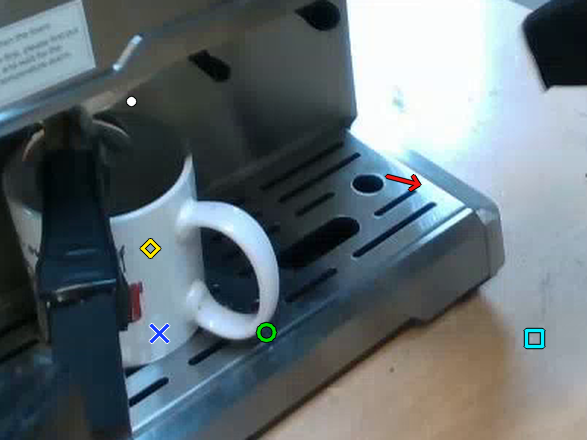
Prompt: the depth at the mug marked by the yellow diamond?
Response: about 381 mm

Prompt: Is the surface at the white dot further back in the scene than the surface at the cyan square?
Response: no

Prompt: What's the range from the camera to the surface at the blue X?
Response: about 418 mm

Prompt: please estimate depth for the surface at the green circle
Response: about 442 mm

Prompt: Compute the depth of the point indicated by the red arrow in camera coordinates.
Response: about 525 mm

